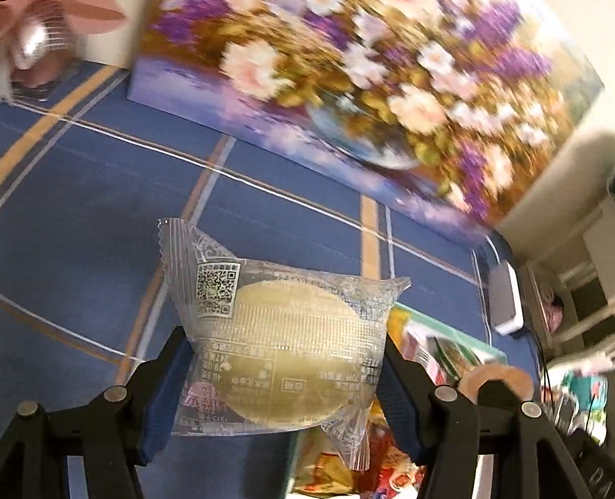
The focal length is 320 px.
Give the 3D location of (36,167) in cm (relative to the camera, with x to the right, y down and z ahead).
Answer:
(-28.4, -8.9, 23.4)

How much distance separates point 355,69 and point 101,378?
398 millimetres

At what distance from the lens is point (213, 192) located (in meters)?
0.325

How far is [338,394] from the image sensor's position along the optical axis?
0.267ft

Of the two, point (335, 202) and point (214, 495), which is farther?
point (335, 202)

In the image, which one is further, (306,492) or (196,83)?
(196,83)

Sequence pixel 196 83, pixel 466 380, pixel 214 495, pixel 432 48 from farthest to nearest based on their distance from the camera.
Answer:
pixel 196 83, pixel 432 48, pixel 214 495, pixel 466 380

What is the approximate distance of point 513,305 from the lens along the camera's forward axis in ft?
1.349

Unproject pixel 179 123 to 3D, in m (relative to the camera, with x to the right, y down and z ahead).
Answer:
(-0.162, -0.164, 0.358)

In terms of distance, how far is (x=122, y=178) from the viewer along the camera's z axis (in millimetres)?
281

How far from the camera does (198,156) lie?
342mm

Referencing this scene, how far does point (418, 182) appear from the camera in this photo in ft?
1.388

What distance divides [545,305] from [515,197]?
1.356 ft

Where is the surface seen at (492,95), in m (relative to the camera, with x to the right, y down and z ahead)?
(0.246, -0.198, 0.325)

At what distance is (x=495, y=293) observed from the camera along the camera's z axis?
460 millimetres

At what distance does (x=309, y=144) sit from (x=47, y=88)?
0.382 m

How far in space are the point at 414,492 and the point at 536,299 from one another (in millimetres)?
543

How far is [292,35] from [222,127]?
151 mm

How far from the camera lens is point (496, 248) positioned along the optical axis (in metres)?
0.576

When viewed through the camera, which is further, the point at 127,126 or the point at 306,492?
the point at 127,126

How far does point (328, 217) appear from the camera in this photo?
1.261 feet

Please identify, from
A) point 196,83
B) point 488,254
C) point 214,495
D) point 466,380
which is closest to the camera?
point 466,380

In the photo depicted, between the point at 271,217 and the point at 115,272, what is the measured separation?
17.4 cm
